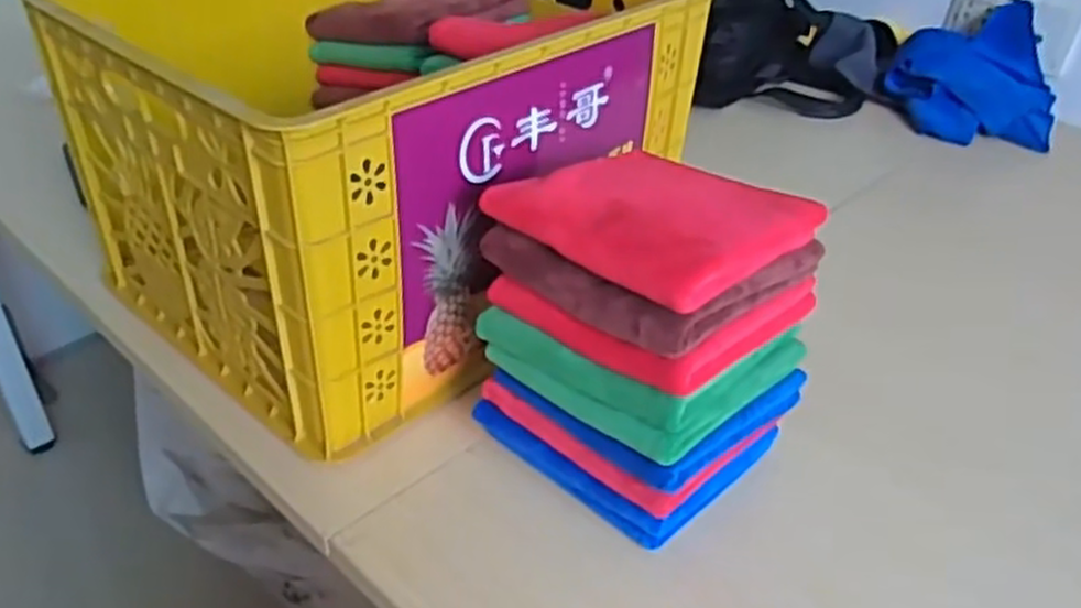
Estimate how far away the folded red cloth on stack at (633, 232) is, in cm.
57.9
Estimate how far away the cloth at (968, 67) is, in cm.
128.2
